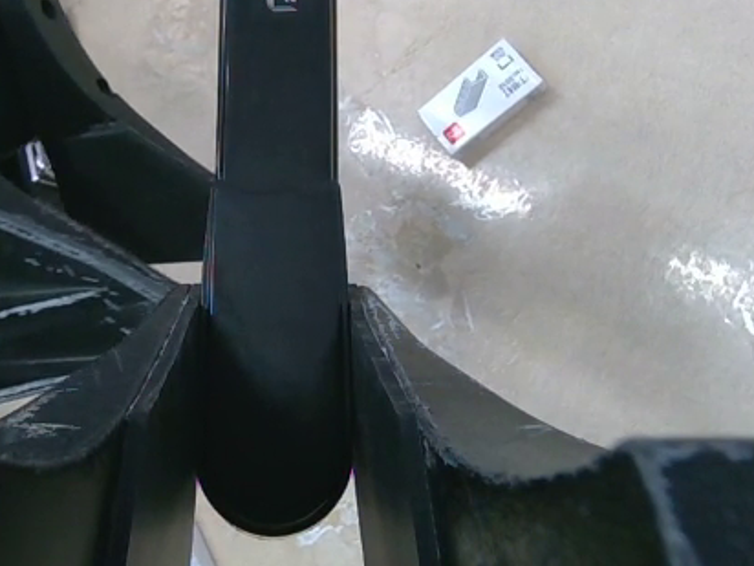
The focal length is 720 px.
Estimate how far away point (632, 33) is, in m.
0.33
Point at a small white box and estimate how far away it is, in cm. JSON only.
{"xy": [498, 83], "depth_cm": 33.7}
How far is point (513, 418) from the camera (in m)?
0.08
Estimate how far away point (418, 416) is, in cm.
8.1
